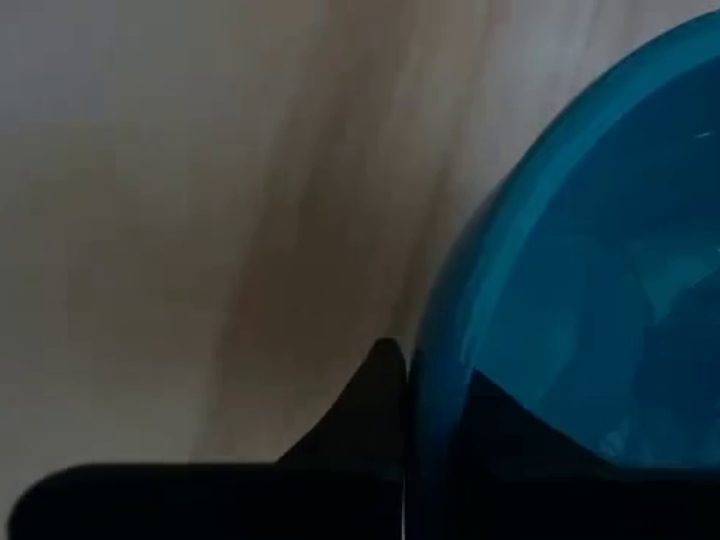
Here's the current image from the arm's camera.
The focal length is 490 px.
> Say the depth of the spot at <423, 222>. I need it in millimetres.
Roughly 147 millimetres from the viewpoint.
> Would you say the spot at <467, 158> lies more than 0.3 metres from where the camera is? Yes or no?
No.
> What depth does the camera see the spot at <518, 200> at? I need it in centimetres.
Around 7.6 centimetres.
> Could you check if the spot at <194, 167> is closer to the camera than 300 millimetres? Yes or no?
Yes.
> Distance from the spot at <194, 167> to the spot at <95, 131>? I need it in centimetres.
2.1 centimetres or so.
